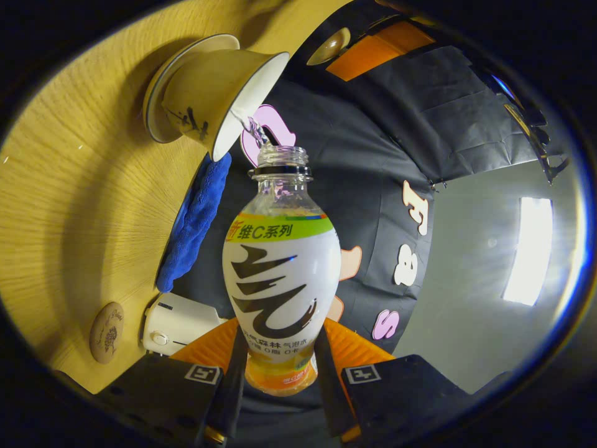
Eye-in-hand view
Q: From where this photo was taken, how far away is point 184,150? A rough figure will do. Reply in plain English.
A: I'd estimate 221 millimeters.
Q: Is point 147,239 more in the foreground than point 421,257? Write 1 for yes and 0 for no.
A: 1
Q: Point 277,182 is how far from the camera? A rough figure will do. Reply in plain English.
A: 95 millimeters, roughly.
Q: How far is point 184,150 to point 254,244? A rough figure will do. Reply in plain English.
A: I'd say 231 millimeters.
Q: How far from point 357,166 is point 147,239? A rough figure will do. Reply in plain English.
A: Estimated: 844 millimeters.
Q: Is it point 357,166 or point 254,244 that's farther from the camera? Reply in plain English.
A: Point 357,166 is deeper.
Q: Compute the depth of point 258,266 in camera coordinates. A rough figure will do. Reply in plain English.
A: That's 78 millimeters.
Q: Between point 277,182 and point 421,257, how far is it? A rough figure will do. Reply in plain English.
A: I'd say 1260 millimeters.
